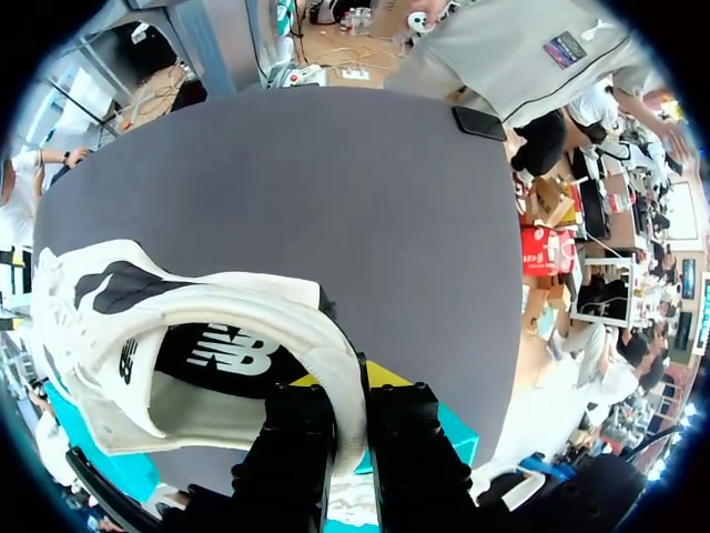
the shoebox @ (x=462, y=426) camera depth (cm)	30.5
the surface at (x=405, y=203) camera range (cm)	39.2
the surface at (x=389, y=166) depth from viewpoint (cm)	38.7
